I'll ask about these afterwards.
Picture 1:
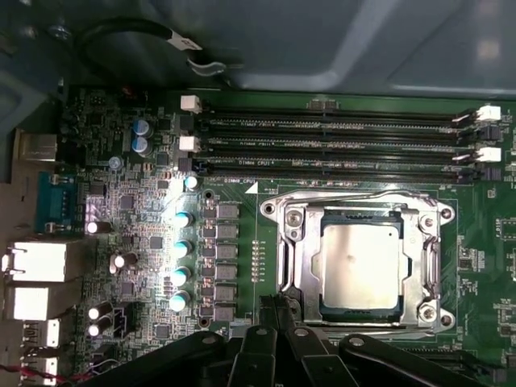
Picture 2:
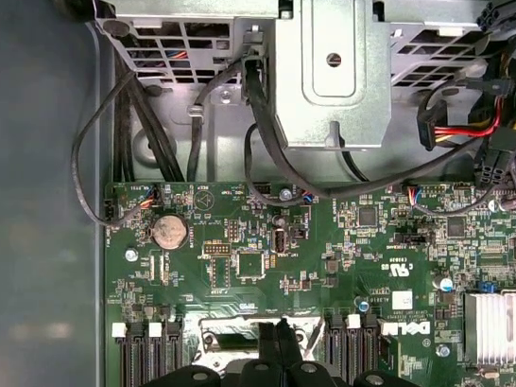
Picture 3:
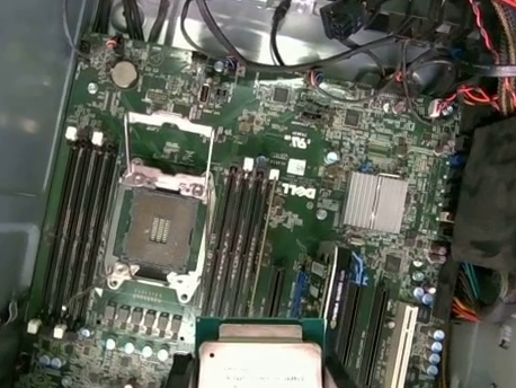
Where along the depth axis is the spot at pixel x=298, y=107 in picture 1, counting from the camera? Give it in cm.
17

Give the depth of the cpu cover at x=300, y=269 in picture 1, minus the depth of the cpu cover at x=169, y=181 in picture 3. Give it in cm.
-17

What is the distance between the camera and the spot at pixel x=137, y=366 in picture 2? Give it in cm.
22

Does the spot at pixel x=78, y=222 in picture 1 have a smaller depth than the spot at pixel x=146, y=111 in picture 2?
Yes.

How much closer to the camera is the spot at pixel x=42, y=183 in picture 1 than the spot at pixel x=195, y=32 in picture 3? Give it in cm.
21

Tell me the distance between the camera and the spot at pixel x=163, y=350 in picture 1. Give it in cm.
10

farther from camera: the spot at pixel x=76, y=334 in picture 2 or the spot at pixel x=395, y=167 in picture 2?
spot at pixel x=395, y=167 in picture 2

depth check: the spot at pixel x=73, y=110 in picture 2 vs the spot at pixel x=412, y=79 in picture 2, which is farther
spot at pixel x=412, y=79 in picture 2

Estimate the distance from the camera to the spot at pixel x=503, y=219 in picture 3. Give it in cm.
28

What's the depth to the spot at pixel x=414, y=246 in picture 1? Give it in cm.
16

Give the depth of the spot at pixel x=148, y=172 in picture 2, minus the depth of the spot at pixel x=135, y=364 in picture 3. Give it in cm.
-9

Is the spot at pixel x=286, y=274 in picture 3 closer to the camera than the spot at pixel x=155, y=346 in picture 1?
No.

